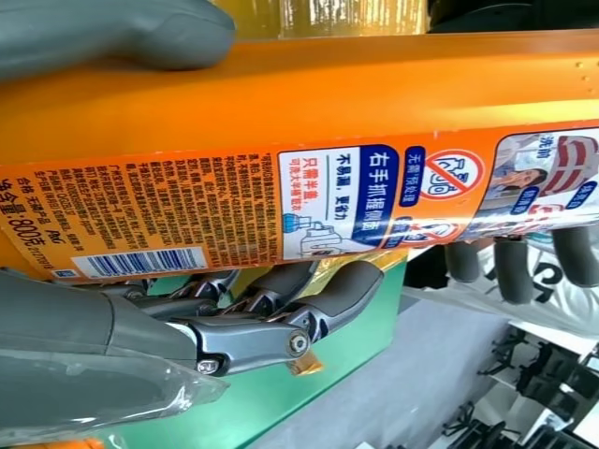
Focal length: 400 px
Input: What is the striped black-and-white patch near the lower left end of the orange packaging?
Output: It is a barcode.
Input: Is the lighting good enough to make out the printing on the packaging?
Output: Yes, the scene is bright and the larger printing is clear, though the smallest text is hard to read.
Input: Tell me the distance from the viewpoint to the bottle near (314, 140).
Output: 9.6cm
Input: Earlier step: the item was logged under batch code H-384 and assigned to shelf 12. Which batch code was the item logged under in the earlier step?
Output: It was logged under batch code H-384.
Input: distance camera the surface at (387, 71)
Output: 9.7cm
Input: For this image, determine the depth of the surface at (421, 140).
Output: 10.2cm
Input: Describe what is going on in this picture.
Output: Dark grey robotic fingers are around a large orange container printed with Chinese text, pictures and a barcode. Below it is a green surface, and a pale grey floor with dark furniture or equipment shows at the lower right. Someone in a white top with dark lettering appears to be behind the container on the right.
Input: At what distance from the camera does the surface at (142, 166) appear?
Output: 9.1cm
